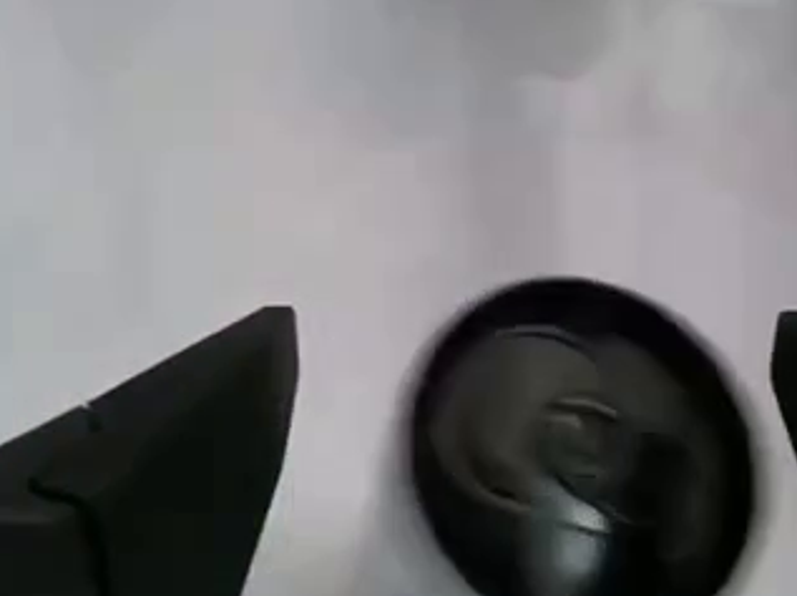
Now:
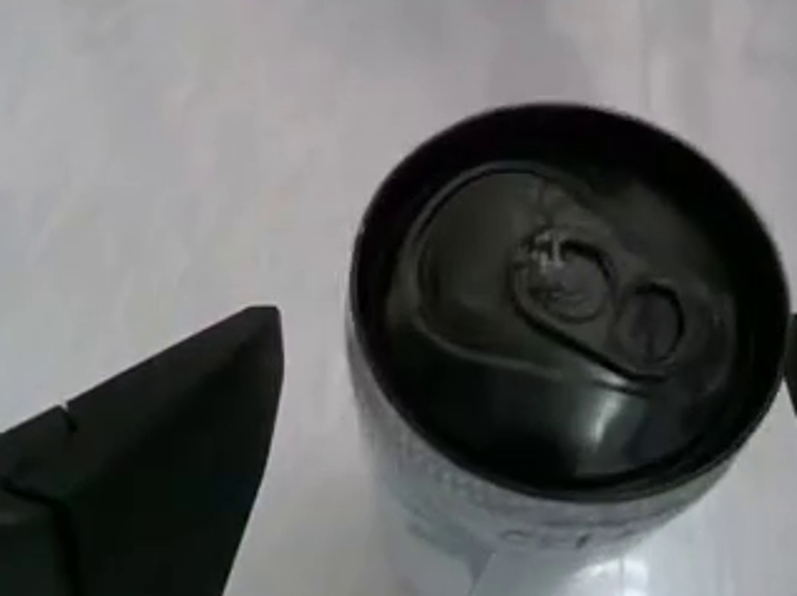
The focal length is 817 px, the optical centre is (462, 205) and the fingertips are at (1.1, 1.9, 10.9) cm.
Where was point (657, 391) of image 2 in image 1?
[657, 539]
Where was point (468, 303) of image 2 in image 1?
[500, 453]
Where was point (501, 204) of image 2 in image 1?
[530, 365]
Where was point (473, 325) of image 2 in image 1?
[503, 474]
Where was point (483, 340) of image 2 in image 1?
[511, 488]
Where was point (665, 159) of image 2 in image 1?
[663, 337]
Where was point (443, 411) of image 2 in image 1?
[478, 553]
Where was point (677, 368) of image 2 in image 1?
[674, 519]
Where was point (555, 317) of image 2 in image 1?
[572, 474]
